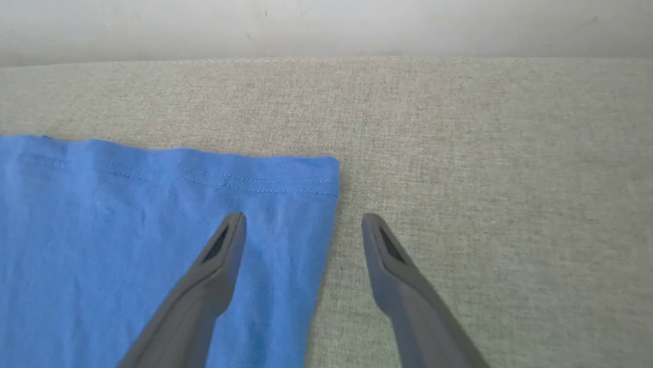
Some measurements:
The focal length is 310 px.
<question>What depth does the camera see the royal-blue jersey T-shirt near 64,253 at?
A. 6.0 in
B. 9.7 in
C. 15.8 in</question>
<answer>A.</answer>
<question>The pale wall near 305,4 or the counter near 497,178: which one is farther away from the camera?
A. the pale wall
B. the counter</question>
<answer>A.</answer>
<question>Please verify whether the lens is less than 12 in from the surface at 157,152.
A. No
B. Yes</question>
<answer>B.</answer>
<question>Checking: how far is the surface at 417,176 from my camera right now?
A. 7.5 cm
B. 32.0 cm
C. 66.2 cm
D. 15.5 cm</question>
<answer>D.</answer>
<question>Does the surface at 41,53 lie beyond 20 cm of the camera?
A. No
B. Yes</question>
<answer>B.</answer>
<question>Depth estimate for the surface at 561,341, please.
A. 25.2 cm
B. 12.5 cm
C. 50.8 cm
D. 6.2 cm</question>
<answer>B.</answer>
